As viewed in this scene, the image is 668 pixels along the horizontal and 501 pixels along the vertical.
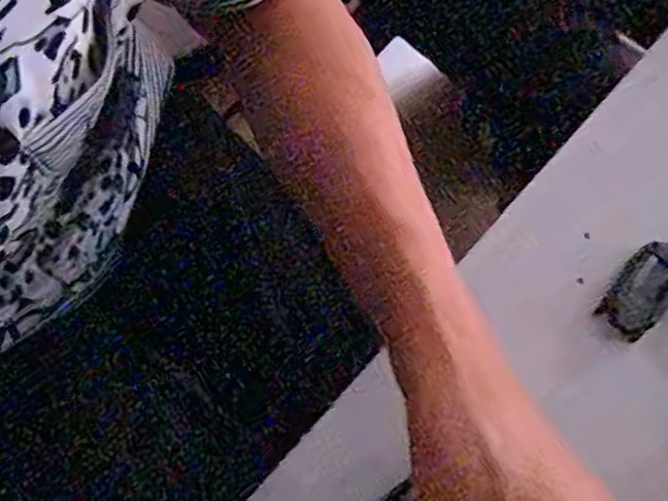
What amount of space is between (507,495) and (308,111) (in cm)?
16.5

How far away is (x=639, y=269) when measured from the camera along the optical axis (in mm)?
354

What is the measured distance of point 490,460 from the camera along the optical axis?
0.238m

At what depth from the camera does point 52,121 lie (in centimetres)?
25.4

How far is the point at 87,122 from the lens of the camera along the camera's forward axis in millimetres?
276

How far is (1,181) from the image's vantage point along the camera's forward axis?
0.831 feet

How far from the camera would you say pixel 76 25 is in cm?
24.6

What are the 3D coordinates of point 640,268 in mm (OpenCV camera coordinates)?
(142, 6, 354)

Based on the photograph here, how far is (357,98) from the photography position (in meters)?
0.309

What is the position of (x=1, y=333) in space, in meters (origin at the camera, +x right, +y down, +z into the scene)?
(-0.193, 0.048, 0.398)

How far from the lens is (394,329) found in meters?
0.272

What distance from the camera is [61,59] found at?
245 millimetres

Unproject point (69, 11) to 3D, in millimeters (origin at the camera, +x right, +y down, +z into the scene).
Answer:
(-96, -87, 239)

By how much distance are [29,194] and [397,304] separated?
154mm

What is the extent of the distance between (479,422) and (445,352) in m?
0.025
